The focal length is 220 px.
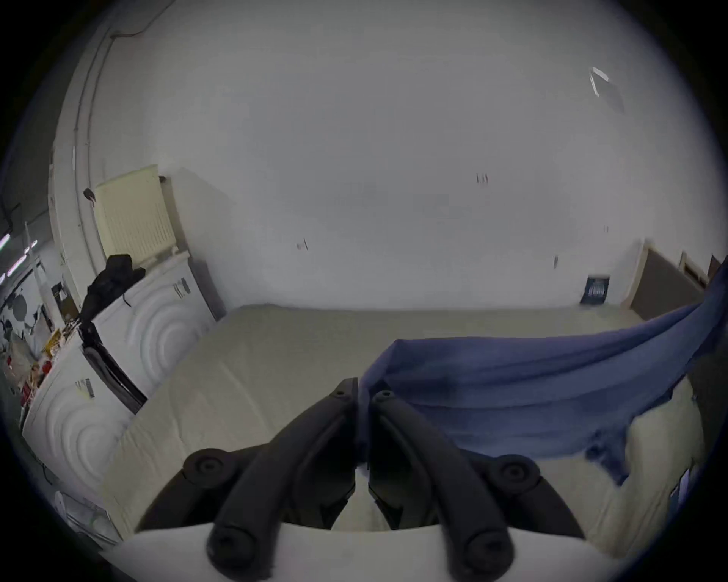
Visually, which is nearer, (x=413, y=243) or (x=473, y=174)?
(x=473, y=174)

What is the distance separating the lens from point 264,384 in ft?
1.733

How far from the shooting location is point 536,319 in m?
0.613

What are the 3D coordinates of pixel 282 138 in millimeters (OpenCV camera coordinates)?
(-279, -523, 579)

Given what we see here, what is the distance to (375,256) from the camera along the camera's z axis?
2.441 feet

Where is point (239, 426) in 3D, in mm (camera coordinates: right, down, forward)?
(-309, 333, 404)

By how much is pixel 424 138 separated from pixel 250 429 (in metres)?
0.913

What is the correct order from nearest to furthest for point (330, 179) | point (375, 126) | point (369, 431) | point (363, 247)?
point (369, 431)
point (375, 126)
point (330, 179)
point (363, 247)

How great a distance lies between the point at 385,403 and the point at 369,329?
2.080ft

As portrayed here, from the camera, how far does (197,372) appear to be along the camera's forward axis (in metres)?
0.566

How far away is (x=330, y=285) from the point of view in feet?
2.751

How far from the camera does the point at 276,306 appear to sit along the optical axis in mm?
923

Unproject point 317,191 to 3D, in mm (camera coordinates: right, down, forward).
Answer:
(-156, -337, 663)

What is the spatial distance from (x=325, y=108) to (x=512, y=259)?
2.644ft

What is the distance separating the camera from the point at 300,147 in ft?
1.934

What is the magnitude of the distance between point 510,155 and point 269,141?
80.2cm

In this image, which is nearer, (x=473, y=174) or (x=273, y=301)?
(x=473, y=174)

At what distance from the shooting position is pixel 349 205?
670 mm

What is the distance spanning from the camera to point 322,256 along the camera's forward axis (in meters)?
0.784

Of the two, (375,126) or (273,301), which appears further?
(273,301)

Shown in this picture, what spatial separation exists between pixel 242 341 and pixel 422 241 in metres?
0.729

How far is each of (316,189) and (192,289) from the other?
0.766 meters

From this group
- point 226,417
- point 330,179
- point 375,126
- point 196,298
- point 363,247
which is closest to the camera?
point 226,417
